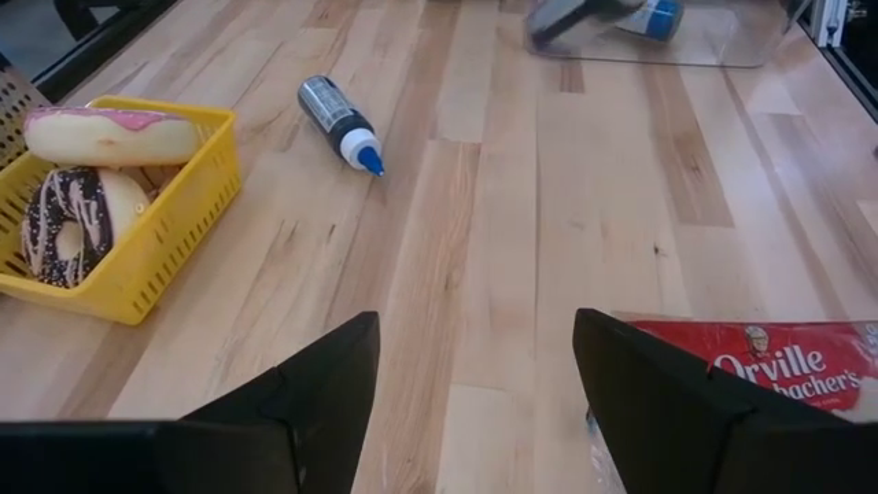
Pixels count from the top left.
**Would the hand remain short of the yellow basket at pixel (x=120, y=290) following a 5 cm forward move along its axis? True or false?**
true

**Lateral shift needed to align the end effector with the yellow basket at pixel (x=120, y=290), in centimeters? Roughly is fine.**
18 cm left

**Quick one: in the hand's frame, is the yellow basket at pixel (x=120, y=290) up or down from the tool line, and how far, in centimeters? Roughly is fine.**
5 cm down

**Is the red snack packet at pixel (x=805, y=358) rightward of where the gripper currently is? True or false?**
true

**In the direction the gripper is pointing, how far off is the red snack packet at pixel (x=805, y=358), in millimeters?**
94 mm

